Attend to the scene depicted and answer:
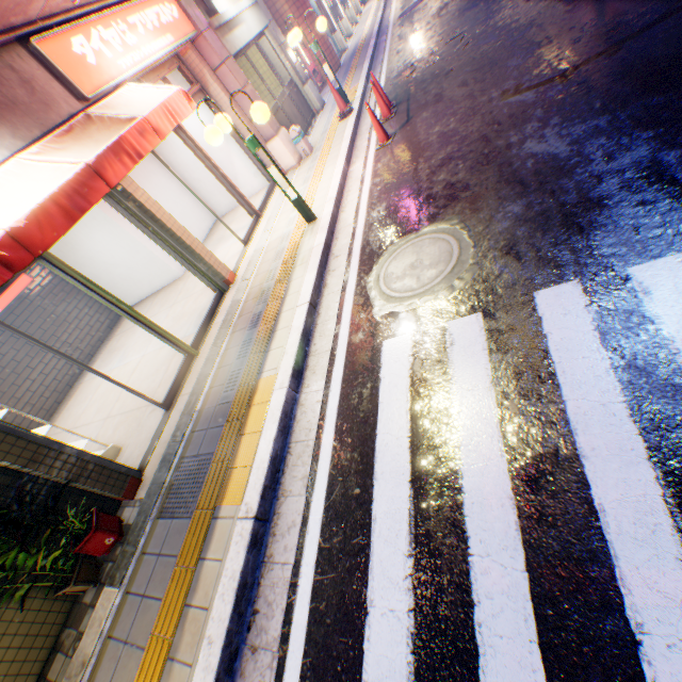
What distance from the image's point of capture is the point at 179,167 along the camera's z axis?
32.2 ft

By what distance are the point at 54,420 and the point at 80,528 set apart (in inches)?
244

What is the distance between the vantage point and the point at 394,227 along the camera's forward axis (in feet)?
16.5

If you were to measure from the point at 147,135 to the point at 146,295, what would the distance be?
6.55 m

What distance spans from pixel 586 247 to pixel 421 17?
14204 millimetres

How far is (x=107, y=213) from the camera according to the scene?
26.3 feet

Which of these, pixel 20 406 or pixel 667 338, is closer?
pixel 667 338

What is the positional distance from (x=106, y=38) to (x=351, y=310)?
18.9 feet

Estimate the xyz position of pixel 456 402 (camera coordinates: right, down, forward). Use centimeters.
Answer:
(98, 52, 288)

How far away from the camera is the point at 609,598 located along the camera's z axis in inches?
69.4

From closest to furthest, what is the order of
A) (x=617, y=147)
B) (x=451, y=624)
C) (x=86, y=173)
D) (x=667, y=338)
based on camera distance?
(x=451, y=624) < (x=667, y=338) < (x=617, y=147) < (x=86, y=173)

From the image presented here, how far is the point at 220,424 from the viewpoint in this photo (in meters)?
4.28

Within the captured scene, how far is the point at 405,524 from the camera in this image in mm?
2541

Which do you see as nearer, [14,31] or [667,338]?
[667,338]

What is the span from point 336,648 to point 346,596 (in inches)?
11.7

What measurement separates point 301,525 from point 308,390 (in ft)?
4.73

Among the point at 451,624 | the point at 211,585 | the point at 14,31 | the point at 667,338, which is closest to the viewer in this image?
the point at 451,624

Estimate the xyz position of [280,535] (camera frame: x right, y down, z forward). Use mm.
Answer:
(-544, 1757, 3080)

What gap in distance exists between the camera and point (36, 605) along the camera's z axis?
362cm

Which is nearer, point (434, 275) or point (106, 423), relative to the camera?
point (434, 275)

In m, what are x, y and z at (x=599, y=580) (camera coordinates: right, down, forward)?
(1.38, 1.28, 1.82)

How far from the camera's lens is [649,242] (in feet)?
8.95

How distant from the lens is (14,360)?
324 inches
